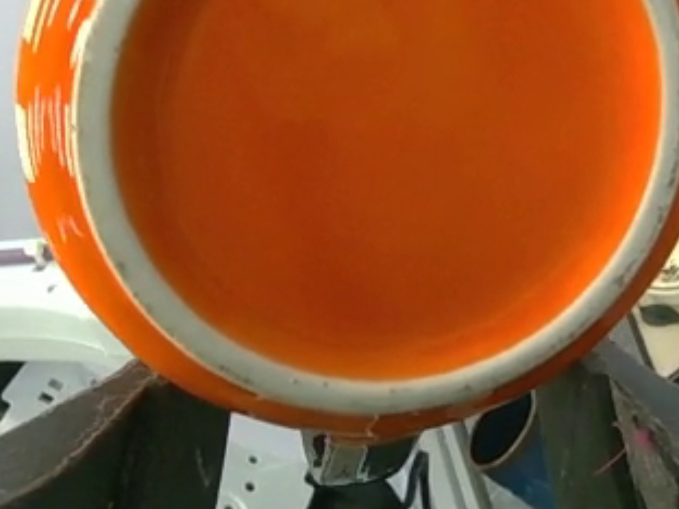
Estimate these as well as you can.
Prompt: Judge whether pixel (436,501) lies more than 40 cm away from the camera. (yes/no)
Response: Yes

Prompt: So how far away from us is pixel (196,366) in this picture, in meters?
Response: It's 0.101 m away.

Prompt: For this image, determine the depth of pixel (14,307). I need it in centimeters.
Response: Around 41.3 cm.

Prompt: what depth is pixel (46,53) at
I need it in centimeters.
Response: 8.9 cm from the camera.

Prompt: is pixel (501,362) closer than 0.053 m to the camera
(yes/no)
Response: No

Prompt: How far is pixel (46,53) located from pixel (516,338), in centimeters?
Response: Estimated: 6.2 cm.

